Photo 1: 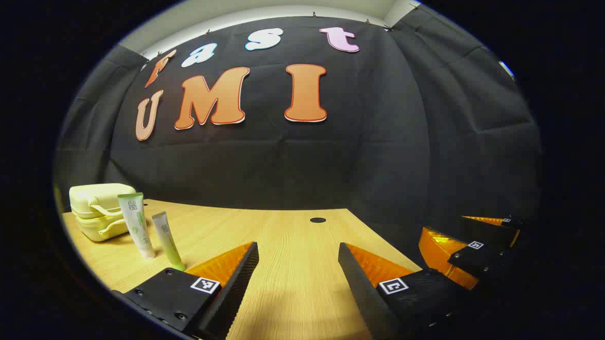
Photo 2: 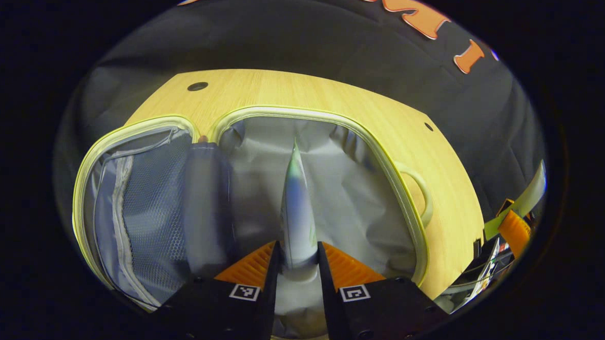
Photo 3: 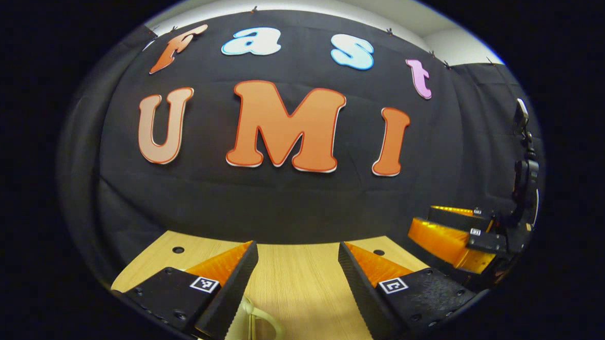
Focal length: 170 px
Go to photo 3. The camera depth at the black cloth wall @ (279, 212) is 59 cm.
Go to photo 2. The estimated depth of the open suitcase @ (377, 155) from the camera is 22 cm.
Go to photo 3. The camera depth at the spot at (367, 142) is 58 cm.
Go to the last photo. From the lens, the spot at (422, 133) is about 57 cm away.
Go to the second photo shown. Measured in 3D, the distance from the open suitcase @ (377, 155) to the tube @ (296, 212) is 16 cm.
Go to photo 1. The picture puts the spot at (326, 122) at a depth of 59 cm.
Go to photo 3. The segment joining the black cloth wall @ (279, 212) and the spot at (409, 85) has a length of 85 cm.
